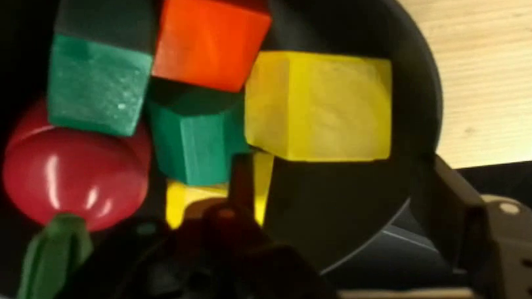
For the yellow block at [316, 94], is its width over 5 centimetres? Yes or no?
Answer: no
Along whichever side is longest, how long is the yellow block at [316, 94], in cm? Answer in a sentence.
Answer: Tip to tip, the yellow block at [316, 94] measures about 5 centimetres.
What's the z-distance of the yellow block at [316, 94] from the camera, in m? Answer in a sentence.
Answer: Seen from the camera, the yellow block at [316, 94] lies at a depth of 0.15 metres.
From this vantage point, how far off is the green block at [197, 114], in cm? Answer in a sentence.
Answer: The camera sees the green block at [197, 114] at a depth of 17 centimetres.
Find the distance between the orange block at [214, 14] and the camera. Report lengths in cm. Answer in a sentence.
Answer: Looking through the camera, the orange block at [214, 14] is about 15 centimetres away.
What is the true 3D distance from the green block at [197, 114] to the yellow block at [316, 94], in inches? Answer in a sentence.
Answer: Measured point to point, the green block at [197, 114] and the yellow block at [316, 94] are 2 inches apart.
